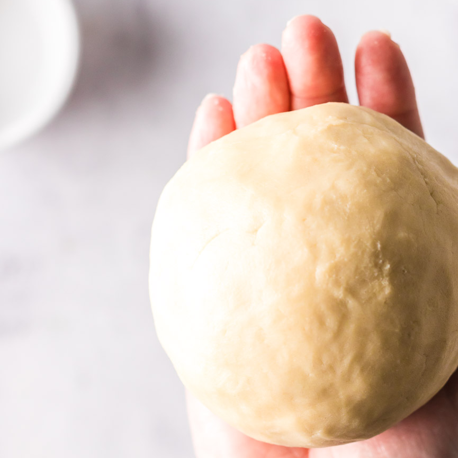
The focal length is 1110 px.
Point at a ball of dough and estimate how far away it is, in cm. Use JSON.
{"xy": [319, 275], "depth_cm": 33.1}
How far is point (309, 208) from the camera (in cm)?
33.5
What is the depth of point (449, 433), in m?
0.386
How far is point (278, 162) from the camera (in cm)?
34.5
